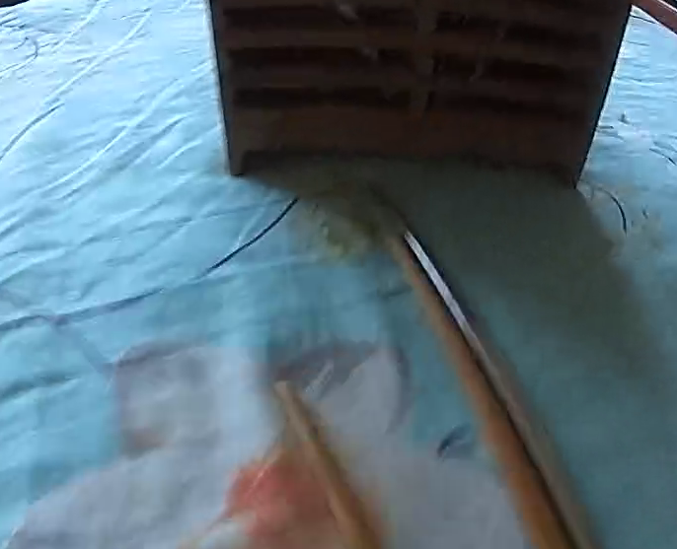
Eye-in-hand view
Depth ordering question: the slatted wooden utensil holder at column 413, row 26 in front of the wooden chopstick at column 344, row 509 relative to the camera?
nope

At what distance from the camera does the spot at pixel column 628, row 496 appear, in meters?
It's 0.133 m away.

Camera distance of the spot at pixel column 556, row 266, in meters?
I'd estimate 0.195 m.

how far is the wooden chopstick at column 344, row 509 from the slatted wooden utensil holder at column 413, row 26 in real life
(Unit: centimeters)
15.1 cm

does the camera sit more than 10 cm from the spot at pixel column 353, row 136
yep

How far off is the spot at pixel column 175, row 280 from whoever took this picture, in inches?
7.0 in or so.

